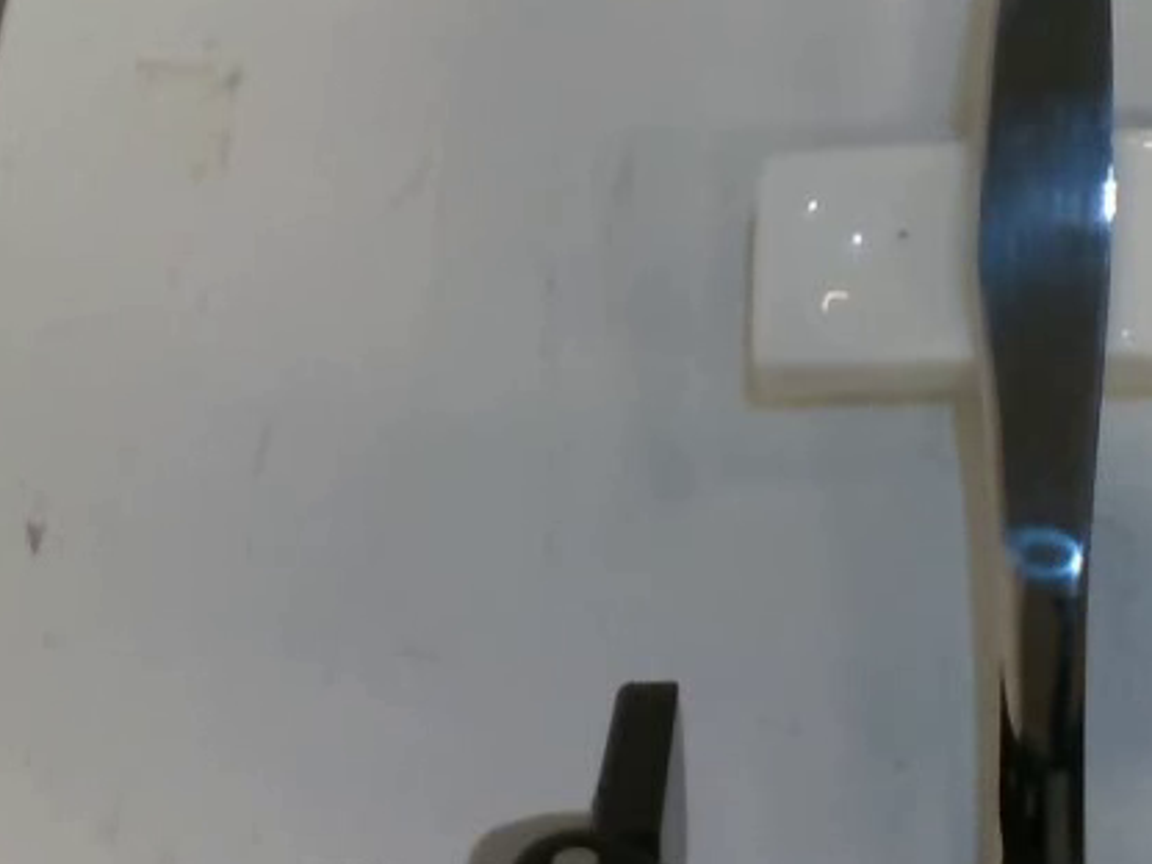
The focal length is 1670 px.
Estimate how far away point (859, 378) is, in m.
0.231
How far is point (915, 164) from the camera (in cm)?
22.9
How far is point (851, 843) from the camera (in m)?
0.227
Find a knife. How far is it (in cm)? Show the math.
Pixel: (1050, 128)
Edge pixels: (989, 376), (1100, 381)
Size in pixels = sqrt((1100 - 989)^2 + (381 - 376)^2) = 111 px
Physical size ≈ 1.4 cm
Depth = focal length * physical size / size in pixels = 1670 * 1.4 / 111 = 21.1 cm
